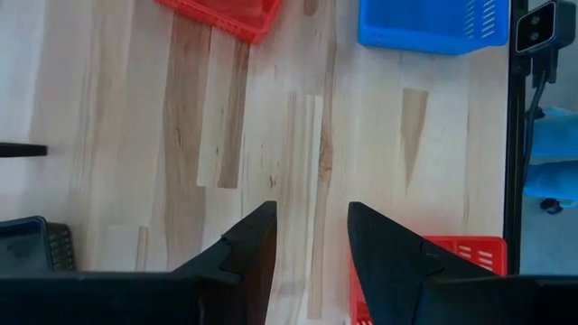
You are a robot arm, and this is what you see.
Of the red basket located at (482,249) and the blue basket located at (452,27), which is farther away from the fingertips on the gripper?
blue basket

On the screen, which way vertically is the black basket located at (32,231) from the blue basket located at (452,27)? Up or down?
down

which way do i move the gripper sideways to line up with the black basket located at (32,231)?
left

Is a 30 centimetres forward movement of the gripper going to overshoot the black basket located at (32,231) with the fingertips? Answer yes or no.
Yes

